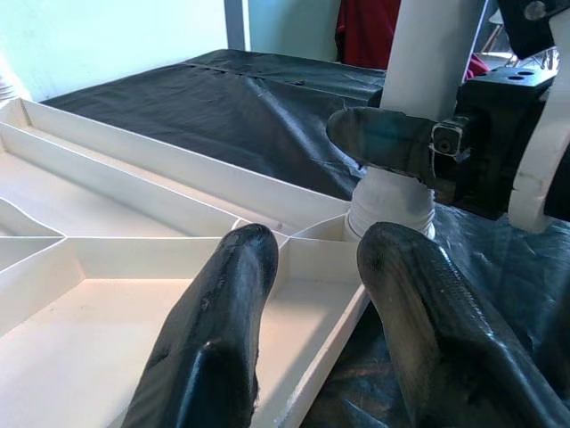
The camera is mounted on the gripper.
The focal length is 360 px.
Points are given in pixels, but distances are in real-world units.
The distance separating the spot at pixel x=469, y=111 and the spot at pixel x=160, y=231 is roughly 0.20 metres.
Of the spot at pixel x=160, y=231 and the spot at pixel x=321, y=254, the one farther from the camera is the spot at pixel x=160, y=231.
The distance between the lens and the spot at pixel x=386, y=262 is 0.08 metres.
Of the spot at pixel x=409, y=229 and the spot at pixel x=74, y=305, the one in front from the camera's view is the spot at pixel x=409, y=229.
The depth of the spot at pixel x=483, y=186 is 0.14 metres.
The distance between the camera and the spot at pixel x=469, y=111 comes out to 0.14 metres.
